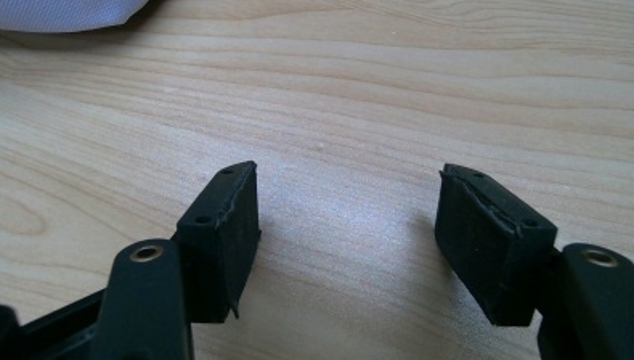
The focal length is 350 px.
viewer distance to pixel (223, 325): 9.4 cm.
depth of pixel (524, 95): 13.5 cm.
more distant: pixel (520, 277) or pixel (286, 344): Pixel (286, 344).
